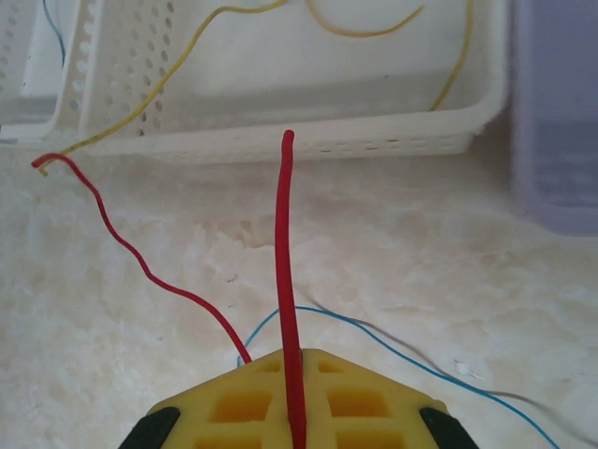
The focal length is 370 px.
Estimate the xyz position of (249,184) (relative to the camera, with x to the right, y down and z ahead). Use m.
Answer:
(-0.039, -0.034, 0.288)

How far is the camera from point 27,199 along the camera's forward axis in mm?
387

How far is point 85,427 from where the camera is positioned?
0.321m

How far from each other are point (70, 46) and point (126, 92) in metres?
0.045

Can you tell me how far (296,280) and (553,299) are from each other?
0.157 m

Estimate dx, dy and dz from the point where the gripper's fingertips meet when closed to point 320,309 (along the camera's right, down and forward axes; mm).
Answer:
(14, 20, 162)

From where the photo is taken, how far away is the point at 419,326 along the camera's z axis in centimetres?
23.0

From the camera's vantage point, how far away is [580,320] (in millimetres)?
200

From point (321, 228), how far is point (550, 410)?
0.169m

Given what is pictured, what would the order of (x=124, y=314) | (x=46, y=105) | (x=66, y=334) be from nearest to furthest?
(x=124, y=314)
(x=66, y=334)
(x=46, y=105)

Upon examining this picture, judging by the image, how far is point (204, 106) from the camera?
1.017ft

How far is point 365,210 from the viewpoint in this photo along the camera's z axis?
251 mm

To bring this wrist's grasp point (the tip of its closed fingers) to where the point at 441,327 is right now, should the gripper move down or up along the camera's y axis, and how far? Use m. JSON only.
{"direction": "down", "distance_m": 0.026}

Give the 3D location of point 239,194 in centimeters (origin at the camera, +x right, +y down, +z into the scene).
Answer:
(-4.7, -2.7, 29.0)

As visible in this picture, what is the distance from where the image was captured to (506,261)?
0.710 ft

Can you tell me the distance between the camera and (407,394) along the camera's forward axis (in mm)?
68

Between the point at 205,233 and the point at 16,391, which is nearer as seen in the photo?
the point at 205,233

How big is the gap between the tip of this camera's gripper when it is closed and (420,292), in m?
0.158

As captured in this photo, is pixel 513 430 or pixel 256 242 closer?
pixel 513 430

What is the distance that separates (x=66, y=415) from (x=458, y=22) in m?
0.448

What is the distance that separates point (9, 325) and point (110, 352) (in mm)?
143

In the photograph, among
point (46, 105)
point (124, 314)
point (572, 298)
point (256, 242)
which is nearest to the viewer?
point (572, 298)

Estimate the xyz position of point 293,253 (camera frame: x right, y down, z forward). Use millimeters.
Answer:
(-4, 18, 267)

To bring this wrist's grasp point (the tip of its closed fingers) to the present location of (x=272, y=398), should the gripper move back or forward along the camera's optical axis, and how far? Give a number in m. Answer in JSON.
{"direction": "back", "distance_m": 0.024}

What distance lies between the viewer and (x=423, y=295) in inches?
9.11

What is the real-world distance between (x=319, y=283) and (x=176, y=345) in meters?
0.132
